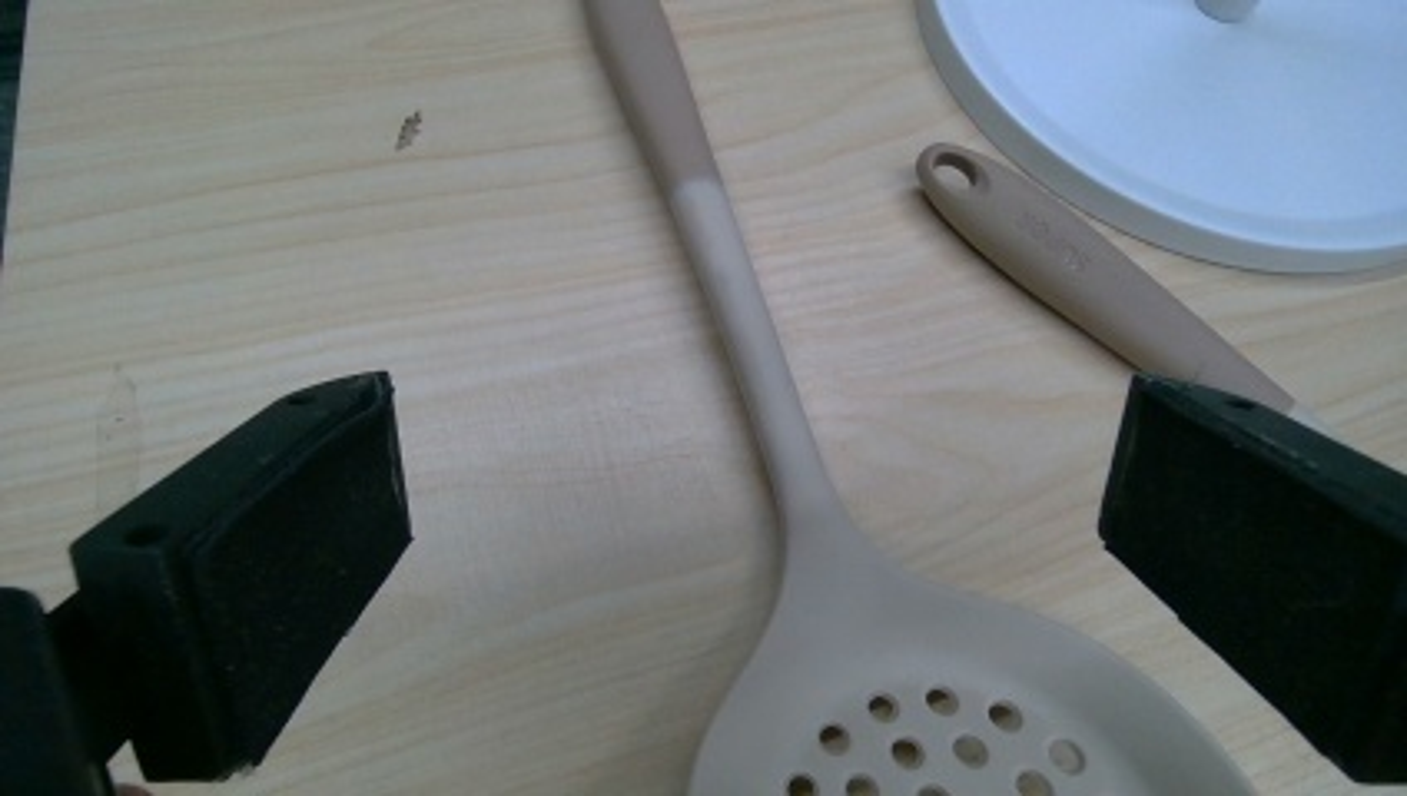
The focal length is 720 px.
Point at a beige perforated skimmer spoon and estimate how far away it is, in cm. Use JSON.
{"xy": [917, 691], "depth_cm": 15.9}
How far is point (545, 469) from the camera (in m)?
0.182
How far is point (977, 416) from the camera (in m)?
0.196
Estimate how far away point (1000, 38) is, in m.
0.240
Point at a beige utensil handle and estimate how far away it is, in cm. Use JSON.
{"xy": [1027, 233], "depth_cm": 20.2}
